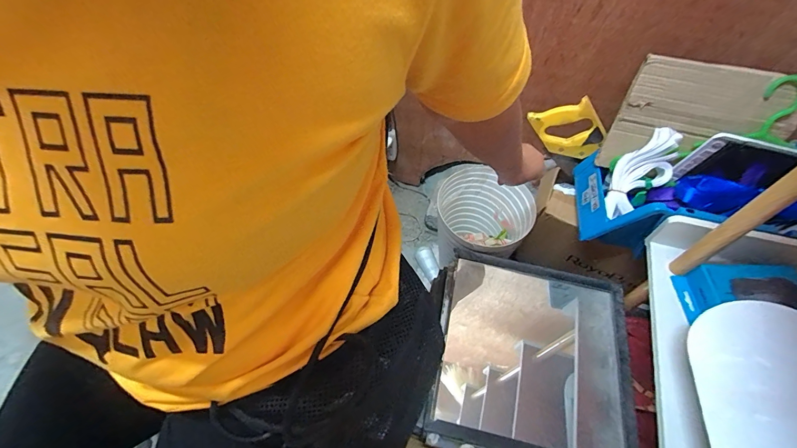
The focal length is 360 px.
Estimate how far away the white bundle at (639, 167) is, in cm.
67.1
